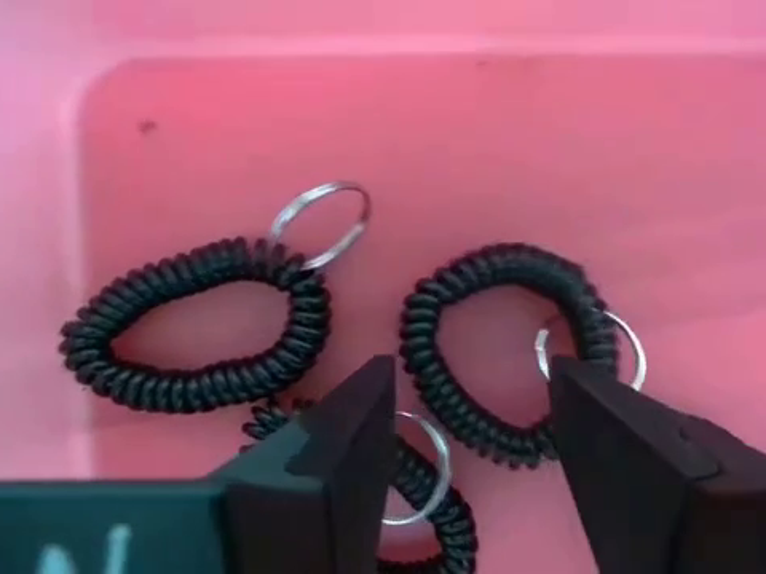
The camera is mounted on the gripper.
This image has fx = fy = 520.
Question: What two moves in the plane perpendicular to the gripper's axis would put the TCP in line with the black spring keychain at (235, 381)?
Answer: 0.054 m to the left; 0.004 m down

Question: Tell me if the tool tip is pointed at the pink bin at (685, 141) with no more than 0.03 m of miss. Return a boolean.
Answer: false

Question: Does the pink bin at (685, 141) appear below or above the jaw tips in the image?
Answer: above

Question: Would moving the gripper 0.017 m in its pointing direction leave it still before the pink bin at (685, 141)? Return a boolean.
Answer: true

